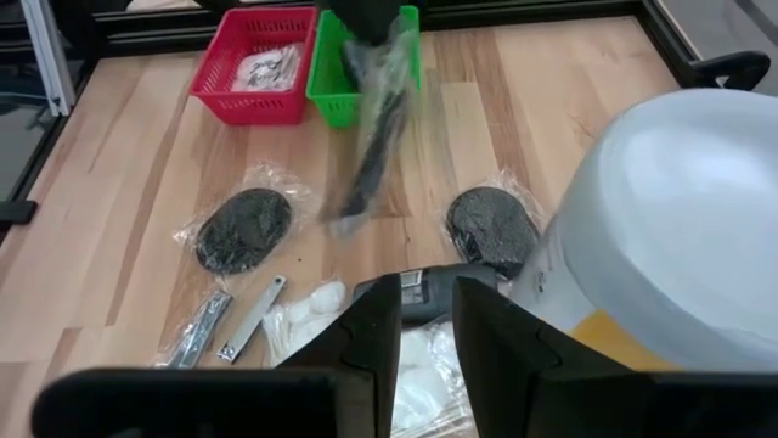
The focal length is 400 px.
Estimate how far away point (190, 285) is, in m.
0.349
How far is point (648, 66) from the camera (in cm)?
46.7
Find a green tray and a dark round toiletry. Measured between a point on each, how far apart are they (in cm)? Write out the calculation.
Green tray: at (328, 85), depth ≈ 44.8 cm
Dark round toiletry: at (241, 232), depth ≈ 36.7 cm
Offset in the image plane ≈ 17.9 cm
Depth offset = 44.8 − 36.7 = 8.1 cm
Total distance = √(offset in the image plane² + depth offset²) = √(17.9² + 8.1²) = 19.6 cm
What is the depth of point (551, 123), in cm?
42.7
